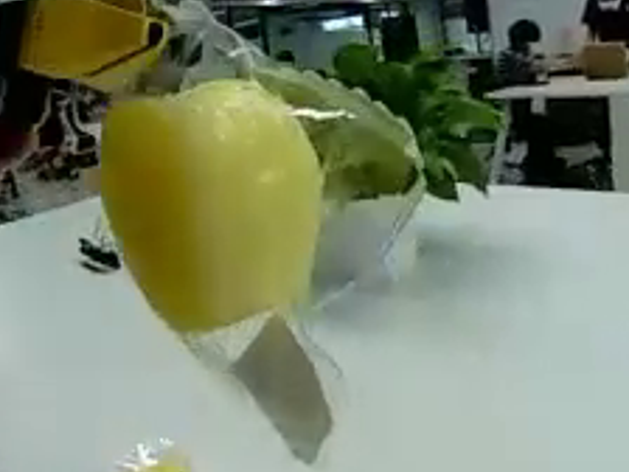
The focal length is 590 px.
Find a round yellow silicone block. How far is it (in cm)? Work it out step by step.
Position in the image: (209, 169)
Edge pixels: (188, 90), (245, 319)
Size in pixels = sqrt((245 - 188)**2 + (319 - 90)**2) = 236 px
True size ~ 6.5 cm
Distance from the camera = focal length * true size / size in pixels = 590 * 6.5 / 236 = 16.2 cm
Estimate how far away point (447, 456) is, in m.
0.431
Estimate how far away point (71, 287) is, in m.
0.951
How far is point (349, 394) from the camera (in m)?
0.549
